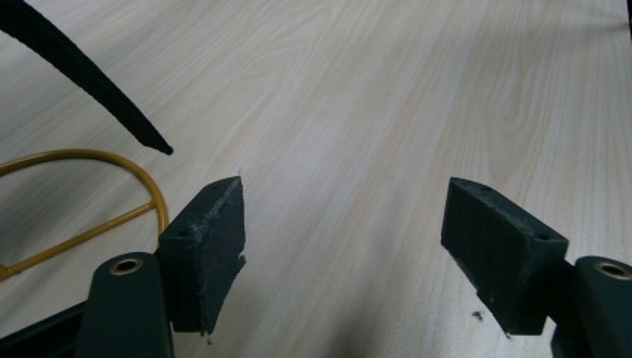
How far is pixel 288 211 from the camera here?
17.4cm

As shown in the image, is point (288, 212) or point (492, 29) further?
point (492, 29)

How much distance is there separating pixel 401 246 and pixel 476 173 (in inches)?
2.53

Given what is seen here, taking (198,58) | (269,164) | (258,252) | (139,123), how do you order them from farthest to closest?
(198,58) > (269,164) > (258,252) > (139,123)

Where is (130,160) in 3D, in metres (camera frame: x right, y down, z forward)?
(-0.116, -0.012, 0.201)

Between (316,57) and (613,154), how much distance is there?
20.1 centimetres

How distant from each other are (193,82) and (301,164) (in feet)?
0.390

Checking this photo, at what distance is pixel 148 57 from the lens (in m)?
0.268

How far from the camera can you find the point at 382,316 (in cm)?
14.0

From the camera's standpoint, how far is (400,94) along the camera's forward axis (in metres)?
0.223

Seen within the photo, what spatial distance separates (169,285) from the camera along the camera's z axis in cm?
7.0

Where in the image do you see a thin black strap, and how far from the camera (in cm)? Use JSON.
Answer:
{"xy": [82, 70], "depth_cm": 8.7}

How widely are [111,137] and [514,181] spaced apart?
250 millimetres

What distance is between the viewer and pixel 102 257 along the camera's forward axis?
0.536 feet

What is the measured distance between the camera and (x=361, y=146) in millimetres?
197

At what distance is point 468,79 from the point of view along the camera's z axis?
0.228m

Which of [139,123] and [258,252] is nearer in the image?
[139,123]

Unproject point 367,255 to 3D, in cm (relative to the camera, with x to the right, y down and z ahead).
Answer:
(2.5, 3.7, 15.7)
